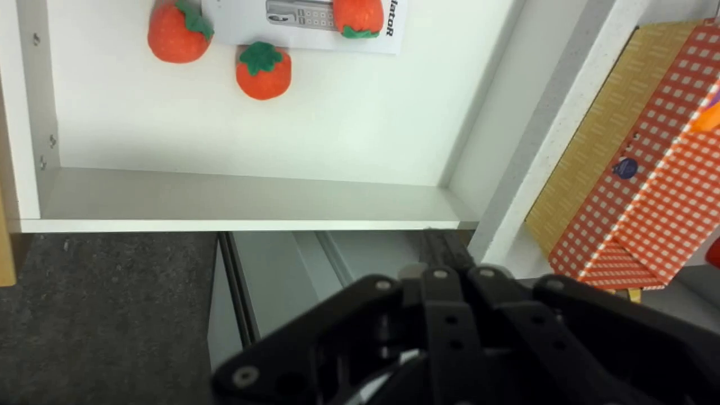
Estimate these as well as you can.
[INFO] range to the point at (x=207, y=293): 1.56 m.
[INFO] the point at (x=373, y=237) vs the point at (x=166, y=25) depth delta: 0.27 m.
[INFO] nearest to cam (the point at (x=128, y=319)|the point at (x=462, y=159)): The point at (x=462, y=159).
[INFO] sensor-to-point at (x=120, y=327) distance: 1.50 m.
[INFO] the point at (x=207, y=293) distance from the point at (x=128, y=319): 0.28 m.
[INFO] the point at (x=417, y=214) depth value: 0.52 m.
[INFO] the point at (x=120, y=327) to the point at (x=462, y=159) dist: 1.46 m.
